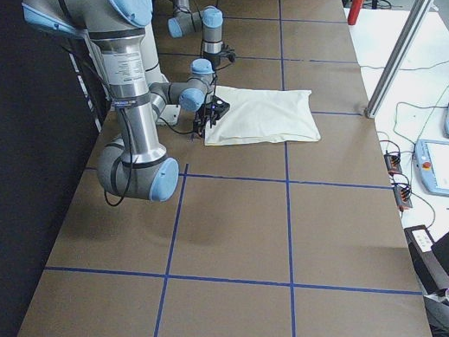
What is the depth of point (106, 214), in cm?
114.9
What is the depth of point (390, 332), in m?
0.924
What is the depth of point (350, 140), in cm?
136.0
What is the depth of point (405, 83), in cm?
174.7
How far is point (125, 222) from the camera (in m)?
1.130
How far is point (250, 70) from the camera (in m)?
1.637
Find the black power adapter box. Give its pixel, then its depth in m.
(432, 275), 1.067 m
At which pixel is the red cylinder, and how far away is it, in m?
(358, 2), 1.975 m
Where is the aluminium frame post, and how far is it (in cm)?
(409, 35), 111.5 cm
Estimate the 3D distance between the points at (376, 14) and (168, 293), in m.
2.264
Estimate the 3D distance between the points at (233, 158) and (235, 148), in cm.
5.4
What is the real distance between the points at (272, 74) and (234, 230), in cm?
91.1
